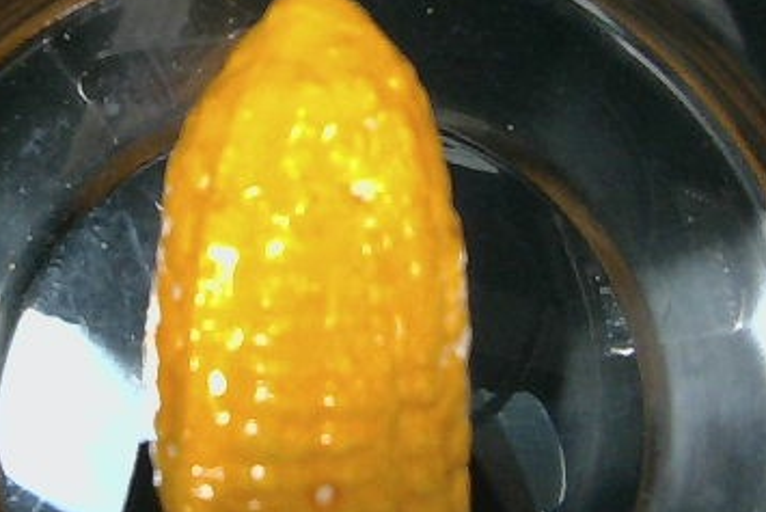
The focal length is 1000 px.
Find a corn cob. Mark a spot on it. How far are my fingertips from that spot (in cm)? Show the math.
Where the fingertips would meet: pixel (302, 506), depth ≈ 16.0 cm
Corn cob: pixel (311, 331), depth ≈ 12.6 cm
Forward = object depth - fingertip depth = 12.6 - 16.0 = -3.4 cm
Right of the fingertips ≈ -0.1 cm
Down from the fingertips ≈ -3.5 cm
Distance = √(forward² + right² + down²) = √((-3.4)² + (-0.1)² + (-3.5)²) = 4.9 cm
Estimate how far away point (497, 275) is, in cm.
19.9
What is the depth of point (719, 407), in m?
0.19
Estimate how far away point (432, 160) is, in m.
0.14
